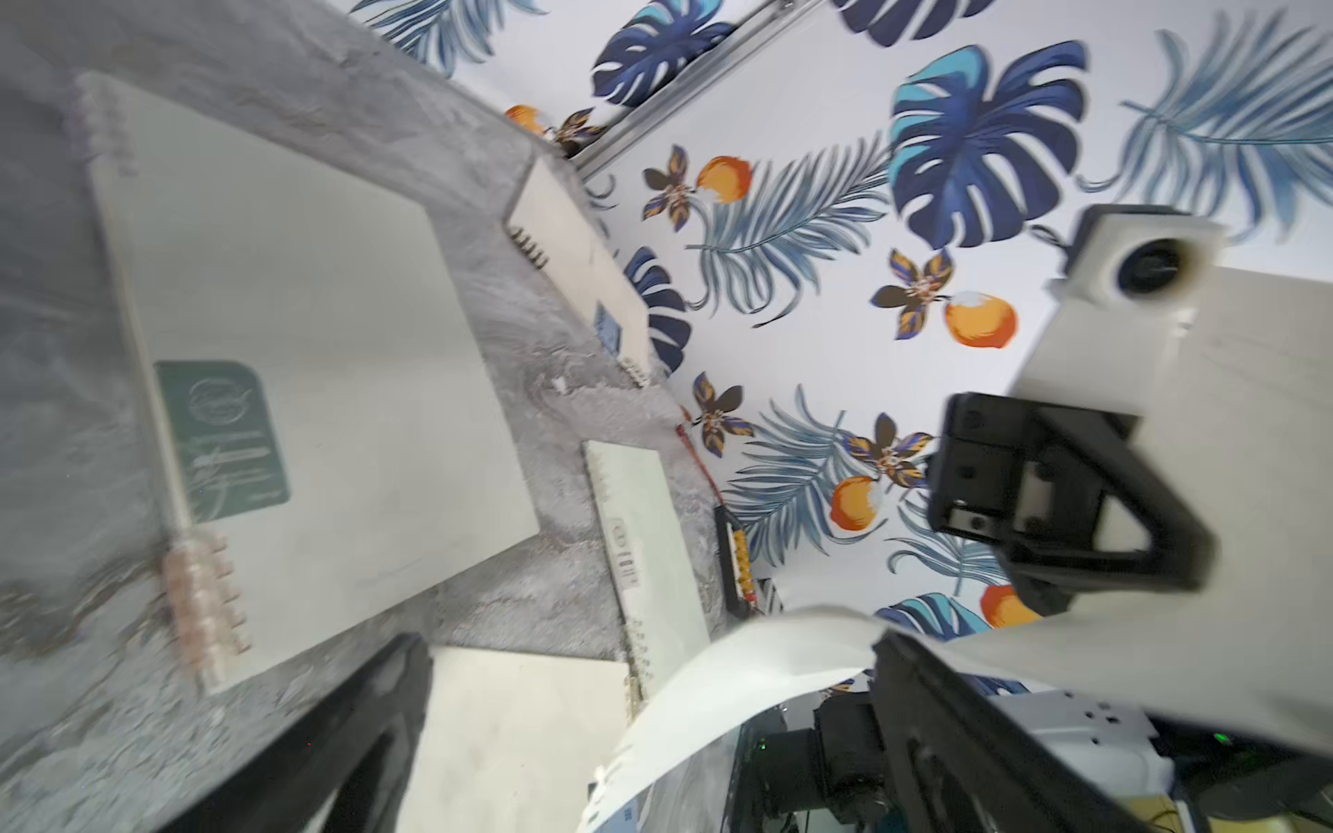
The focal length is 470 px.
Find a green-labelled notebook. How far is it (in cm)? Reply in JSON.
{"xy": [325, 375], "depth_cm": 25.8}
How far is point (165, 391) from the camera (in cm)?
19.5
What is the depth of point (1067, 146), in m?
0.577
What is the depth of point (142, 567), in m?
0.170
